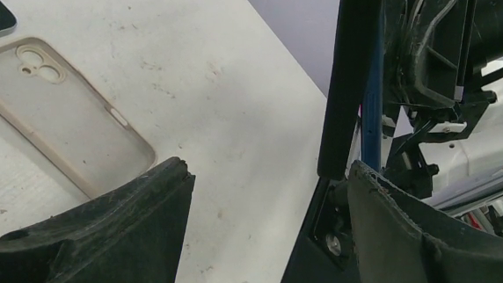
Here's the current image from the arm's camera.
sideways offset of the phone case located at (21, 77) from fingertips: 20.1 centimetres to the left
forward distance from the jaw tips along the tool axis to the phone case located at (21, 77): 13.2 centimetres
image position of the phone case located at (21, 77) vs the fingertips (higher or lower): higher
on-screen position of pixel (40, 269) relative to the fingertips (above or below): below
